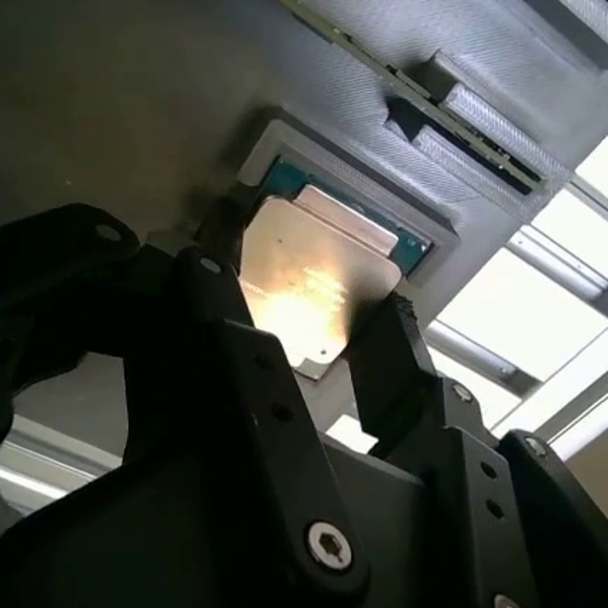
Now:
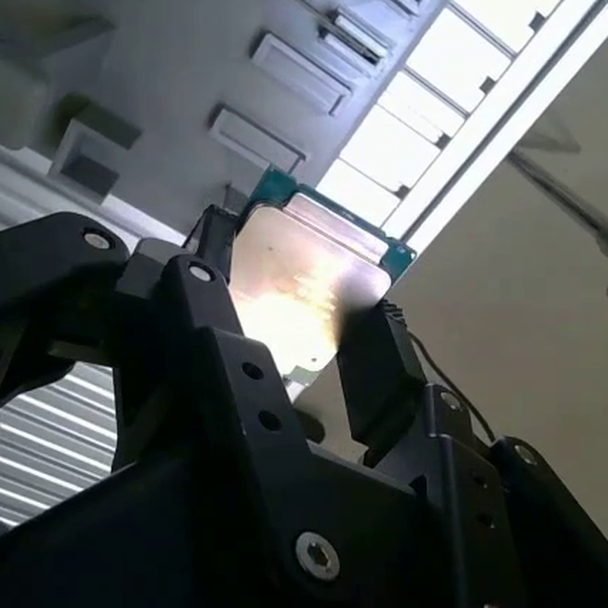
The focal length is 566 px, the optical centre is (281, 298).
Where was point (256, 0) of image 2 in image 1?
[247, 41]
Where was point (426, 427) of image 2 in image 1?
on the gripper
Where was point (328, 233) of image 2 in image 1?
moved
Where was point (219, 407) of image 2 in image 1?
on the gripper
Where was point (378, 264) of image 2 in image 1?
moved
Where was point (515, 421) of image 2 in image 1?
hidden
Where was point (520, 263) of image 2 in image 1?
hidden
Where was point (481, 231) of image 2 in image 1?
hidden
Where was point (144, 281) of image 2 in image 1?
on the gripper
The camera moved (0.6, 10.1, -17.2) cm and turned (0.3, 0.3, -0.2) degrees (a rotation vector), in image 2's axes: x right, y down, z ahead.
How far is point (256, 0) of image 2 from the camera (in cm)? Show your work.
In image 1: (247, 41)
Lens distortion: small
Without the rotation = (247, 41) rotated by (-0.3, -0.3, 0.2) degrees = (245, 44)
Parallax in y = 44 - 0 = 44 px
Pixels from centre = 44 - 298 = -254 px
Depth = (focal length * move down - pixels from centre * move ahead) / parallax = (566 * 10.1 - (-254) * (-17.2)) / 44 = (5716.6 - 4368.8) / 44 = 1347.8 / 44 = 30.6 cm
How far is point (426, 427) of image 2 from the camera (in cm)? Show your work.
In image 1: it moves with the camera, so can't triangulate
Depth ≈ 10.7 cm
